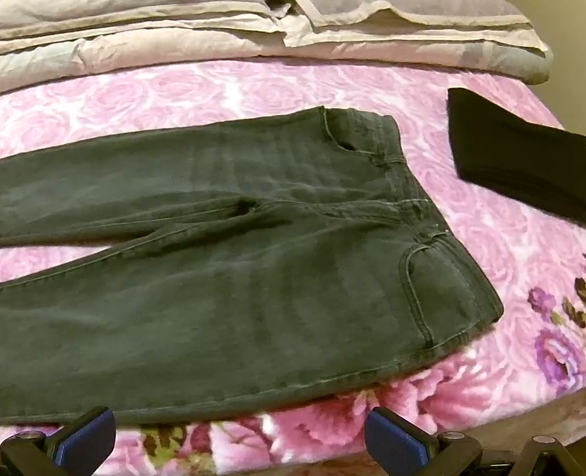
depth of the pink rose-print bed cover at (182, 98): 0.68 m
deeper of pixel (387, 138) and pixel (224, 455): pixel (387, 138)
closer to viewer pixel (17, 258) vs the folded black garment at (528, 165): pixel (17, 258)
pixel (210, 188) observed depth: 0.53 m
camera-to-pixel (398, 326) distance: 0.42 m
